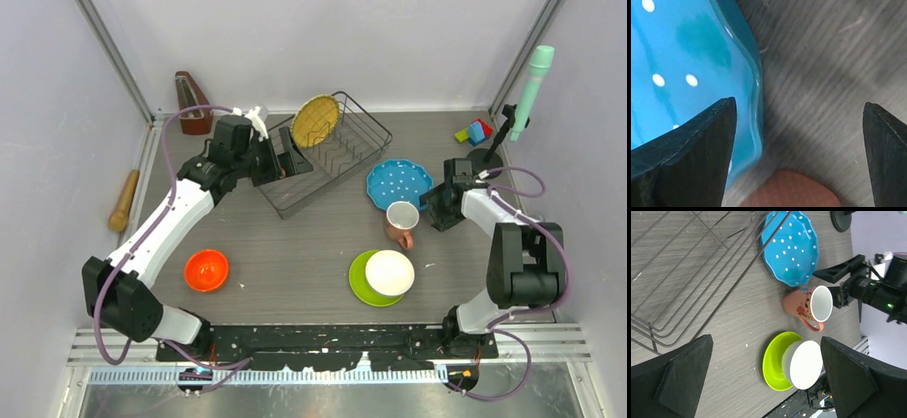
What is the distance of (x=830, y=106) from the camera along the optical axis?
6.79 inches

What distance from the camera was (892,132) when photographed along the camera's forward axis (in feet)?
0.34

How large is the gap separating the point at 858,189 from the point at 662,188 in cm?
14.5

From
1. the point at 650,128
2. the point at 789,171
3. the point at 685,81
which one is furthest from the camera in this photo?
the point at 650,128

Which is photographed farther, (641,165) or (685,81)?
(685,81)

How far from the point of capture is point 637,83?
21.1 centimetres

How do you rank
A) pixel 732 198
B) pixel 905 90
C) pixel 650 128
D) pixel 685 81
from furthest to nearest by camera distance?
pixel 732 198, pixel 650 128, pixel 685 81, pixel 905 90

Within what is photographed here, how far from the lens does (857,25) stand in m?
0.14

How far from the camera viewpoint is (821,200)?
0.648 feet

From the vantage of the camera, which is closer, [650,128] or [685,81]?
[685,81]

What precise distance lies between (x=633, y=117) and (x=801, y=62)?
0.13 meters

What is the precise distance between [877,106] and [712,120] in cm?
6.4

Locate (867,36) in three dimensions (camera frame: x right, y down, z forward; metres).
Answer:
(0.042, -0.029, 0.142)

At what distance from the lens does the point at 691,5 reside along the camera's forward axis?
16.0 cm

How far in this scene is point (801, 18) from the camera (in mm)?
151

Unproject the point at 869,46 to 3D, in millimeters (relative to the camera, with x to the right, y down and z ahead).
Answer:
(44, -25, 145)

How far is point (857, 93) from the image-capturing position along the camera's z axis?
16.2cm

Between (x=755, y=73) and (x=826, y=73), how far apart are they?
0.112ft

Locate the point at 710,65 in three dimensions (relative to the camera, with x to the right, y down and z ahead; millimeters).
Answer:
(-29, -20, 177)

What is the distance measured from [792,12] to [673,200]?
9.7cm

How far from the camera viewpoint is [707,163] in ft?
0.37

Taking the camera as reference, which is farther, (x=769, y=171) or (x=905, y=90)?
(x=769, y=171)

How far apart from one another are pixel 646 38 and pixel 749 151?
0.261 feet
